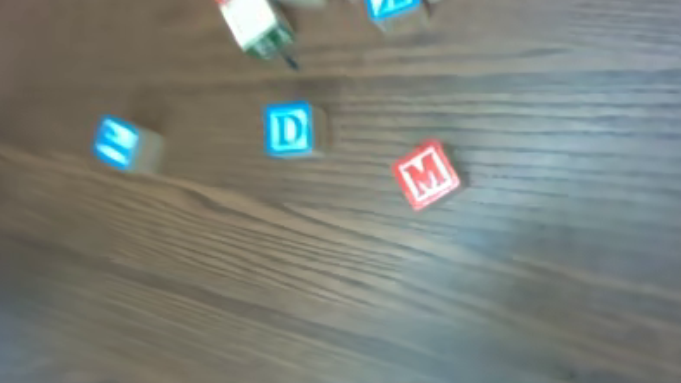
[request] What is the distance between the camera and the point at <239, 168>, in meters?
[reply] 0.390 meters
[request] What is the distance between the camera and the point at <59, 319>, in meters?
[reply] 0.443 meters
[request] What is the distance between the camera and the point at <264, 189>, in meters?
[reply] 0.383 meters
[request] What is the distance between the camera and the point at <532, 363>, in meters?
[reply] 0.320 meters
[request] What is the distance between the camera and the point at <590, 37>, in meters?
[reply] 0.316 meters
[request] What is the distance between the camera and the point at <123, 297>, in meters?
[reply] 0.421 meters
